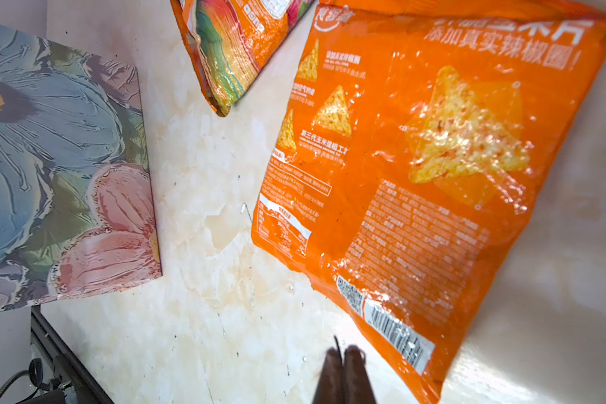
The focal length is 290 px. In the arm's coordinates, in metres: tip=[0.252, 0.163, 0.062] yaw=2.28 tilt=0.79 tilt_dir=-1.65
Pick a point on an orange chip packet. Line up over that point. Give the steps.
Orange chip packet: pixel (433, 155)
Going straight down, the gripper lands at: (382, 332)
Offset right in the image ≈ 0.022 m
Offset up in the image ≈ 0.068 m
Image right, in the arm's axes = (cos(yaw), sin(yaw)) = (cos(2.28), sin(2.28)) = (-0.651, 0.759)
Image up, in the arm's axes = (-sin(yaw), cos(yaw)) = (-0.759, -0.651)
Move = offset right × image right + offset up × image up = 0.022 × (-0.651, 0.759) + 0.068 × (-0.759, -0.651) = (-0.066, -0.028) m
Goal = tip + move = (0.252, 0.163) + (-0.066, -0.028) = (0.186, 0.135) m
Length of the move = √((-0.066)² + (-0.028)²) = 0.072 m
Lined up to begin with (within 0.02 m)? 0.072 ≥ 0.02, so no
